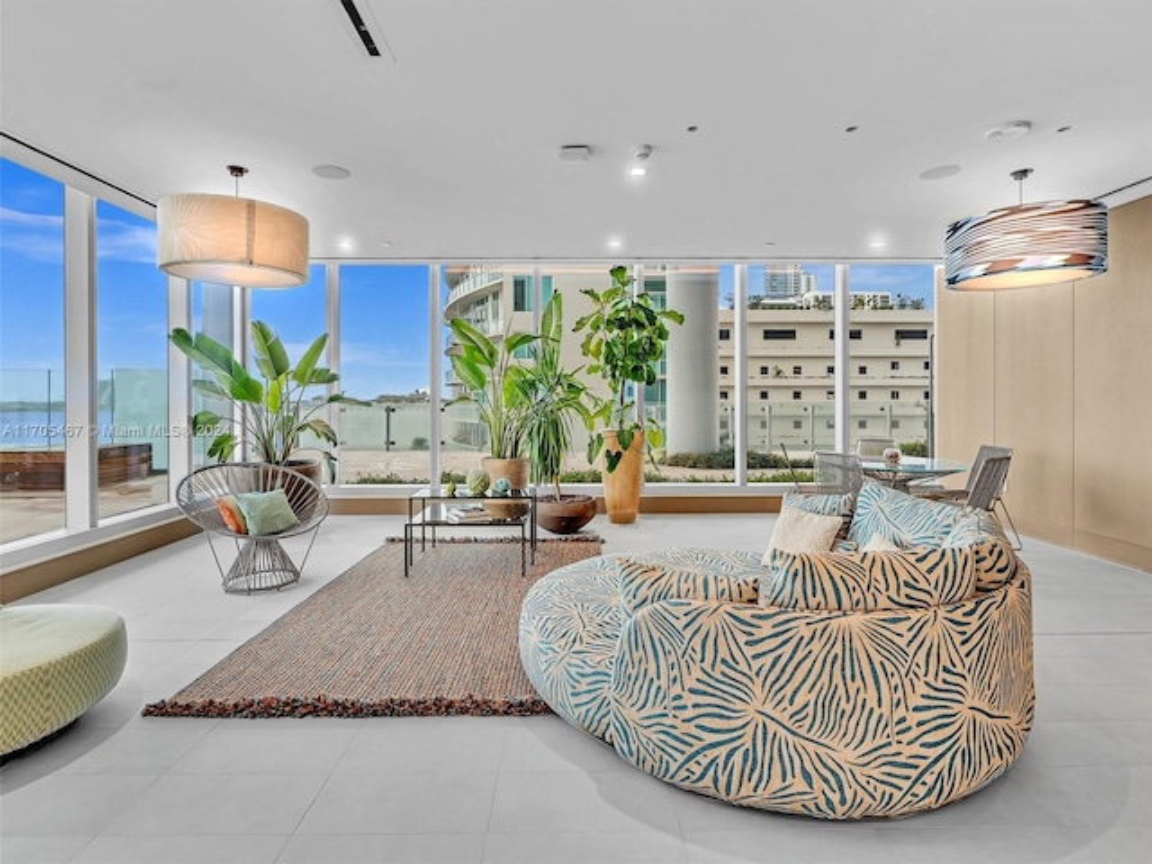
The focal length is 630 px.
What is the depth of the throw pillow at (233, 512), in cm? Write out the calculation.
Opposite edges: (222, 496), (241, 535)
Real size ≈ 27.9 cm
Size in the image = √((241 - 222)² + (535 - 496)²) = 43 px
Distance = focal length · real size / size in the image = 630 · 27.9 / 43 = 408.8 cm
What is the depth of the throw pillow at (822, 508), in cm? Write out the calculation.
Opposite edges: (785, 493), (848, 530)
Real size ≈ 36.6 cm
Size in the image = √((848 - 785)² + (530 - 493)²) = 73 px
Distance = focal length · real size / size in the image = 630 · 36.6 / 73 = 315.9 cm
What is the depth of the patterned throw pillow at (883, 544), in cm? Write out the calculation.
Opposite edges: (861, 548), (901, 548)
Real size ≈ 15.7 cm
Size in the image = 901 - 861 = 40 px
Distance = focal length · real size / size in the image = 630 · 15.7 / 40 = 247.3 cm
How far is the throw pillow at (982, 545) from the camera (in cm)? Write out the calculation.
Opposite edges: (961, 510), (1013, 578)
Real size ≈ 26.4 cm
Size in the image = √((1013 - 961)² + (578 - 510)²) = 86 px
Distance = focal length · real size / size in the image = 630 · 26.4 / 86 = 193.4 cm
